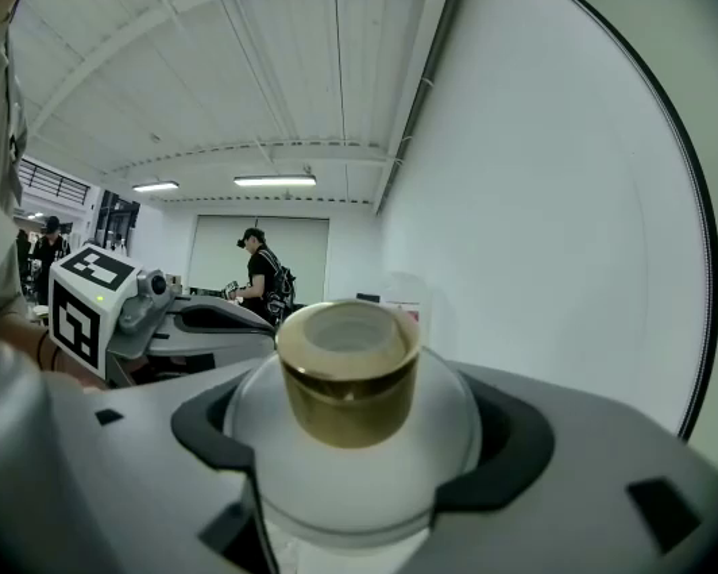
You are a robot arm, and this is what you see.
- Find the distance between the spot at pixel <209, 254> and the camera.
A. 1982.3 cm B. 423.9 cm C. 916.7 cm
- B.
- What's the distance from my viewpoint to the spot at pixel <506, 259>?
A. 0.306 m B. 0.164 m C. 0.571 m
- C.
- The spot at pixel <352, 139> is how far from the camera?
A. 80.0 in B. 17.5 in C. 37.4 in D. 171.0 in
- A.
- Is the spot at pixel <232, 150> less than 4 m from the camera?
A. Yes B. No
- A.
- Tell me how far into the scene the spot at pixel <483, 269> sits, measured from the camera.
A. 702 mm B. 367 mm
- A.
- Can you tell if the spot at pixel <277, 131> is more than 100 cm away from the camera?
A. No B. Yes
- B.
